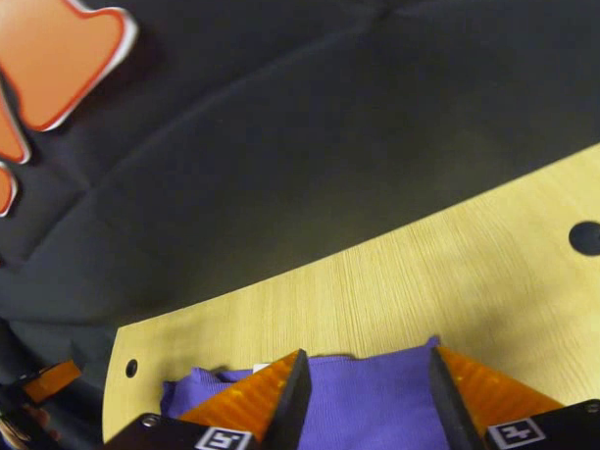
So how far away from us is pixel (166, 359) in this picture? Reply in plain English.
Along the camera's viewing axis, pixel (166, 359) is 49.6cm out.
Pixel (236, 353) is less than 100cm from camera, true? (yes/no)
yes
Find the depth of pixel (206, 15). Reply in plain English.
Along the camera's viewing axis, pixel (206, 15) is 16.0cm out.
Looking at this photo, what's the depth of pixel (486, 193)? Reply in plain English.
Pixel (486, 193) sits 37.3cm from the camera.
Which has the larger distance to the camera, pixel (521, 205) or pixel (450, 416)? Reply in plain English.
Of pixel (521, 205) and pixel (450, 416), the more remote from the camera is pixel (521, 205).
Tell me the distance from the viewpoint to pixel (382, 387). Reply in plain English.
From where the picture was taken, pixel (382, 387) is about 26.8cm away.
